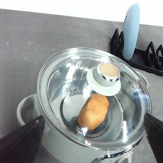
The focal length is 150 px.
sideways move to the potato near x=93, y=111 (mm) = left by 5
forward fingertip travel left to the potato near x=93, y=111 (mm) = 178
